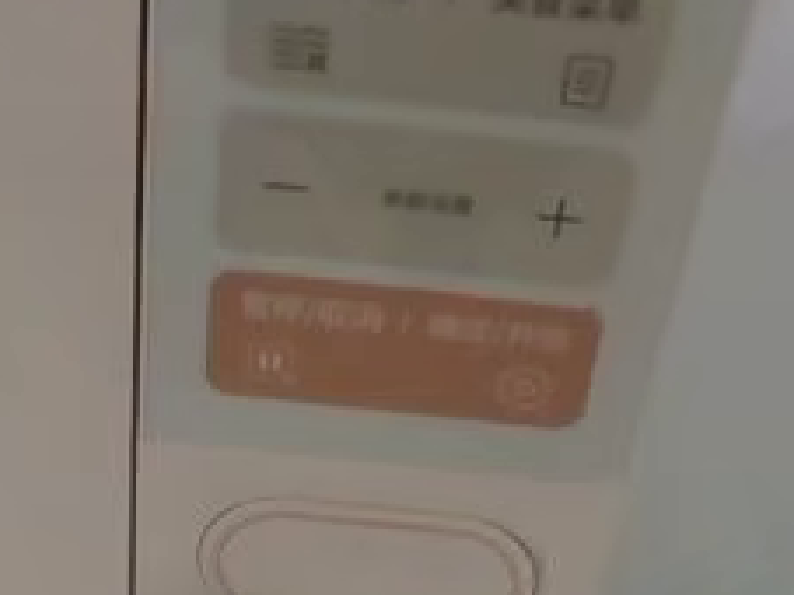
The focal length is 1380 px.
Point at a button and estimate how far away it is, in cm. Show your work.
Pixel: (369, 568)
Opposite edges: (203, 555), (535, 580)
Apparent size = √((535 - 203)² + (580 - 555)²) = 333 px
True size ≈ 5.6 cm
Distance from the camera = focal length · true size / apparent size = 1380 · 5.6 / 333 = 23.2 cm
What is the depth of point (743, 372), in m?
0.366
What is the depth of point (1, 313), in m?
0.209
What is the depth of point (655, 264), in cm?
19.7
